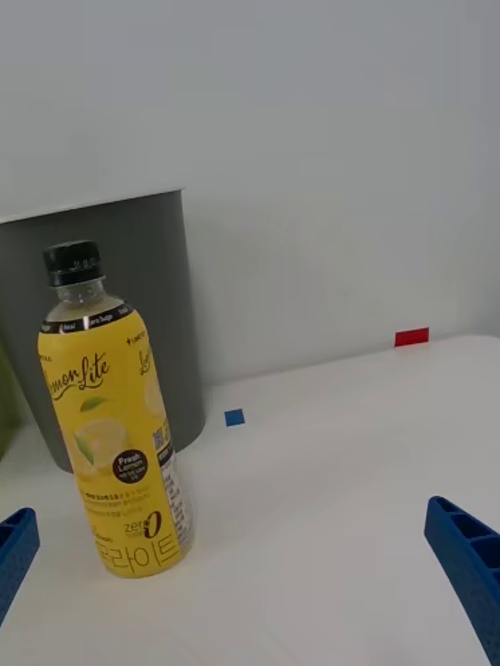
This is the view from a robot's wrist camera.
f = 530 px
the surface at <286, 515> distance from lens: 0.36 meters
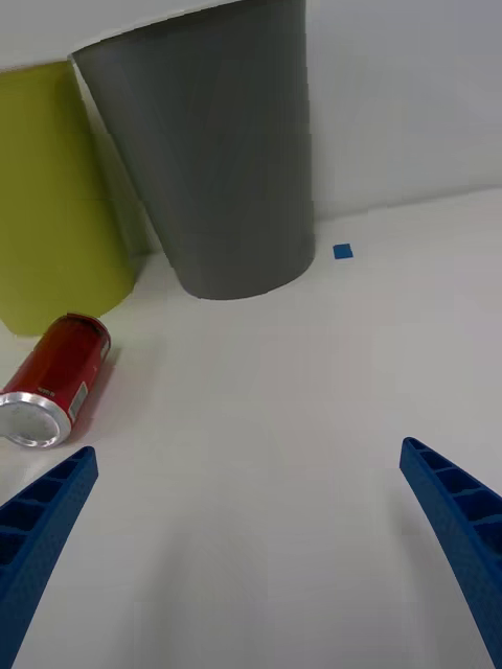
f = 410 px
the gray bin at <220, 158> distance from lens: 0.33 meters
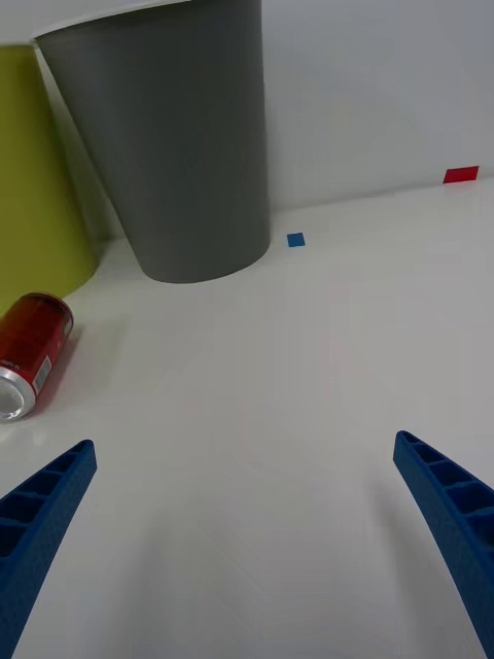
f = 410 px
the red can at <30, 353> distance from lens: 0.29 meters
